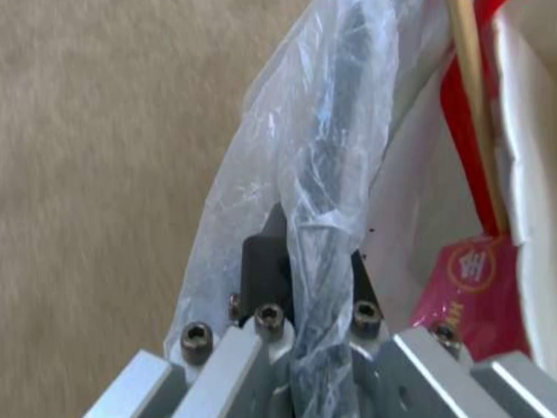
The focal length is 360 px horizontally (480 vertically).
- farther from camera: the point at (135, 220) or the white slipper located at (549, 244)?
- That's the point at (135, 220).
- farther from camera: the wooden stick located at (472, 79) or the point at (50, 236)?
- That's the point at (50, 236).
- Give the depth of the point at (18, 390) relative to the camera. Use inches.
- About 13.5 inches from the camera.
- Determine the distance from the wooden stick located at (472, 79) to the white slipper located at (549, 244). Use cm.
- Approximately 4.3 centimeters.
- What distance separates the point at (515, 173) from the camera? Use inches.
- That's 4.3 inches.
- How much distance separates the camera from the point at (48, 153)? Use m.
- 0.421 meters from the camera.
